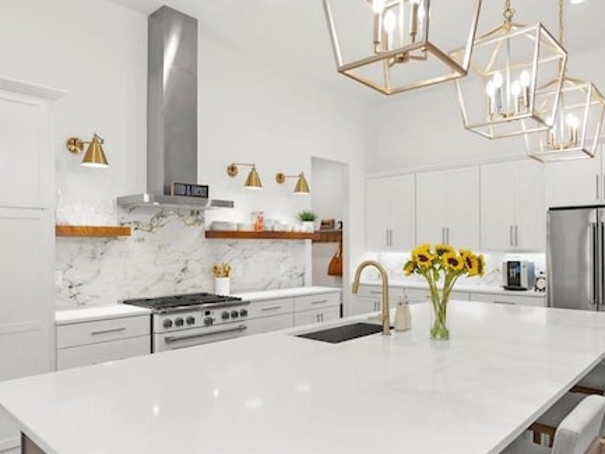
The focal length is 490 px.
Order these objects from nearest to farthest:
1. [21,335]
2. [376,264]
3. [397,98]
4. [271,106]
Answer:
1. [376,264]
2. [21,335]
3. [271,106]
4. [397,98]

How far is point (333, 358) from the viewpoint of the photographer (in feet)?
6.86

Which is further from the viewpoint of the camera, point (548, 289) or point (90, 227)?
point (548, 289)

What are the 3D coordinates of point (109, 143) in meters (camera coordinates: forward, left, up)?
(4.31, 1.65, 0.72)

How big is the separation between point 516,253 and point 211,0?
427 cm

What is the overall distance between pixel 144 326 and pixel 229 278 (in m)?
1.36

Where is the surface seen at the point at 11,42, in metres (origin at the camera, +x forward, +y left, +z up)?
(3.82, 2.18, 1.38)

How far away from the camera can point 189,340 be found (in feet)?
13.1

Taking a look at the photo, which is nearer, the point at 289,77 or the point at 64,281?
the point at 64,281

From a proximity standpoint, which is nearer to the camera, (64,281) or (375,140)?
(64,281)

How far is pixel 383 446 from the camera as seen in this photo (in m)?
1.19

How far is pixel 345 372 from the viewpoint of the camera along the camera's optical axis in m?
1.87

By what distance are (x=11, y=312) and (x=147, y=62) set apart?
2509mm

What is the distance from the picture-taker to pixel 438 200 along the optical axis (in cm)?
607

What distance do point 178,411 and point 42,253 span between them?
2.44 meters

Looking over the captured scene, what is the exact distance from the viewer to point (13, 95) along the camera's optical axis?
3331mm

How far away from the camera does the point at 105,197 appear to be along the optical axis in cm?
426

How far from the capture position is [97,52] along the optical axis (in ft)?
14.0

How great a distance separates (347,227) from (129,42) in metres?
3.52

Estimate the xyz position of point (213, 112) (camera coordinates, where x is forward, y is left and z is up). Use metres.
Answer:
(5.11, 0.91, 1.18)

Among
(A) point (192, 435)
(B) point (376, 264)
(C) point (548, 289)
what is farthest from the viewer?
(C) point (548, 289)

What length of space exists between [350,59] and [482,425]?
478cm

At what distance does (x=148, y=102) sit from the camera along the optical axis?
457 cm
